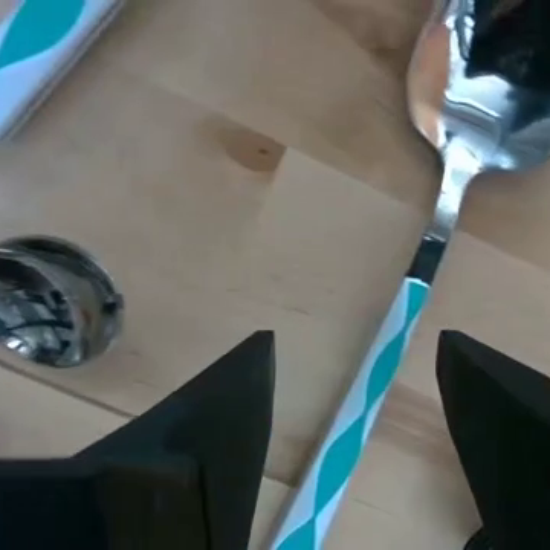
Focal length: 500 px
For the teal-striped handle at (309, 518) to get to the spoon at (46, 297), it must be dragged across the image to the left.
The way the spoon at (46, 297) must go, vertically in the frame, to land at the teal-striped handle at (309, 518) is down.
